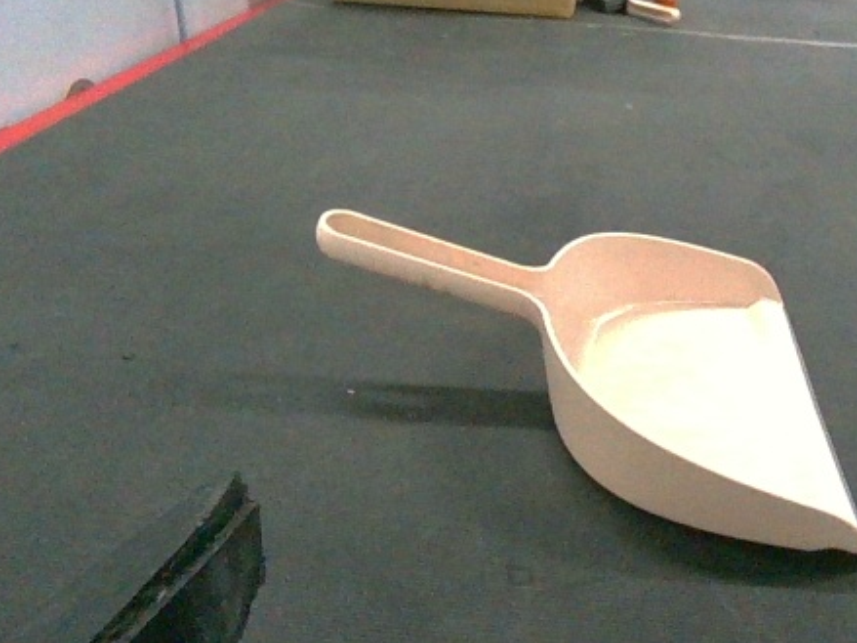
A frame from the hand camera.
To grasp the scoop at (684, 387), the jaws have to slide right.
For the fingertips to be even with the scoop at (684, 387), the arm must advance 30.0 centimetres.
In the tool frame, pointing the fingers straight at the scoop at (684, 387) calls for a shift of 8.5 centimetres right and 20.9 centimetres down.
